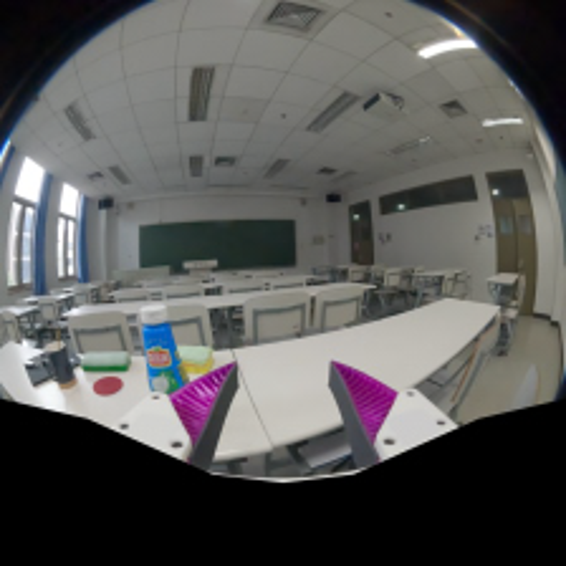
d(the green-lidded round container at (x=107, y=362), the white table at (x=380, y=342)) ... 0.8 m
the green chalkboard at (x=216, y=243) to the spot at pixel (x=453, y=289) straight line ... 5.7 m
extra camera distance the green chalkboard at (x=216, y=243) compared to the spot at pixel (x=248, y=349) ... 5.3 m
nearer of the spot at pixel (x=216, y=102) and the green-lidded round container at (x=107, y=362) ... the green-lidded round container at (x=107, y=362)
